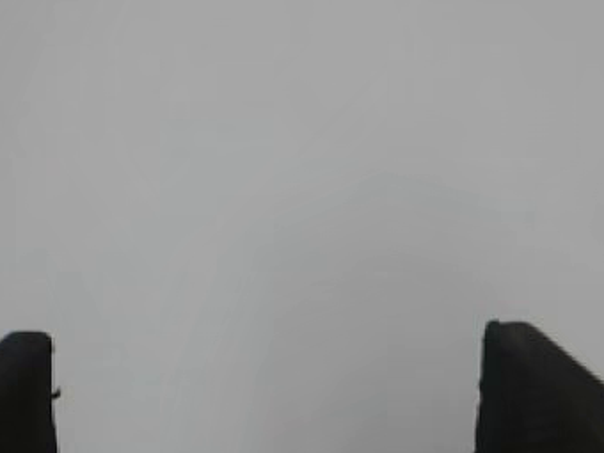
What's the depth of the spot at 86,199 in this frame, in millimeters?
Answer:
446 mm
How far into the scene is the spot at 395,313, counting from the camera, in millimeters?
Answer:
412 mm
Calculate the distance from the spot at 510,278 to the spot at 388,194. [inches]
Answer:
2.9 in
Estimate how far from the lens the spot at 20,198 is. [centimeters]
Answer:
44.5 cm
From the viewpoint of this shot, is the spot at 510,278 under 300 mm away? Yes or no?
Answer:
No
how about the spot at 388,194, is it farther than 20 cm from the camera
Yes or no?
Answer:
Yes
